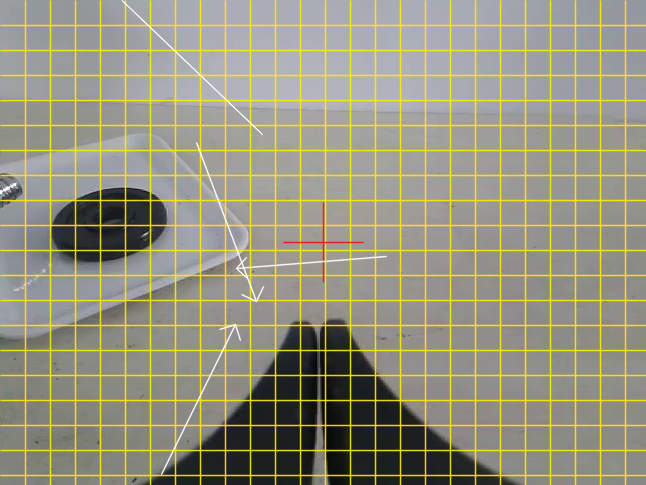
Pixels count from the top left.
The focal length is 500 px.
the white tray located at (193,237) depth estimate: 17 inches
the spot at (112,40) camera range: 25 inches
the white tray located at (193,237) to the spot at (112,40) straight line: 14 inches
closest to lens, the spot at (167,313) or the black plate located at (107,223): the spot at (167,313)
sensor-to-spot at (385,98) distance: 27 inches
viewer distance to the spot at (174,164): 21 inches
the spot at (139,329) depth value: 14 inches
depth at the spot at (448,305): 15 inches
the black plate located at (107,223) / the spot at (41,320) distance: 4 inches
